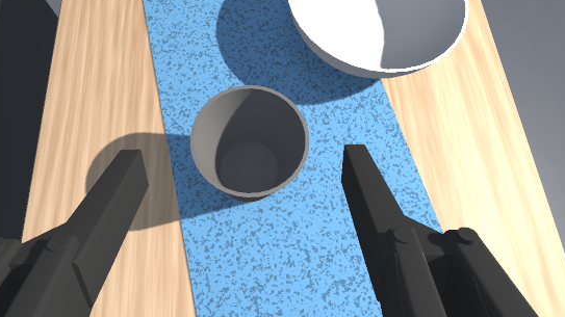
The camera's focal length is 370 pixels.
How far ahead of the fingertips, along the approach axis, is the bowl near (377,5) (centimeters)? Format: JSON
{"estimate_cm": 34.8}
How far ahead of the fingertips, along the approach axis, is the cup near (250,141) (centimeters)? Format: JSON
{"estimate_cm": 21.1}
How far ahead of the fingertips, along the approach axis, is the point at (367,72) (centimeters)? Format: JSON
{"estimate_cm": 21.4}
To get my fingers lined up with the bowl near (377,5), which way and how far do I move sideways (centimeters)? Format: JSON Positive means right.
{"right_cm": 14.1}
